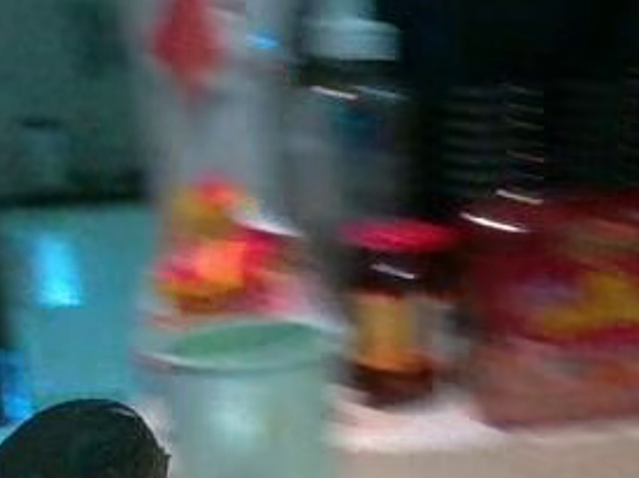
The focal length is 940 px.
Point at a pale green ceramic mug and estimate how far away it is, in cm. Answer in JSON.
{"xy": [242, 381], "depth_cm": 40.0}
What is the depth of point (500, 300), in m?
0.510
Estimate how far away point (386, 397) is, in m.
0.567
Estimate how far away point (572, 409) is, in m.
0.519
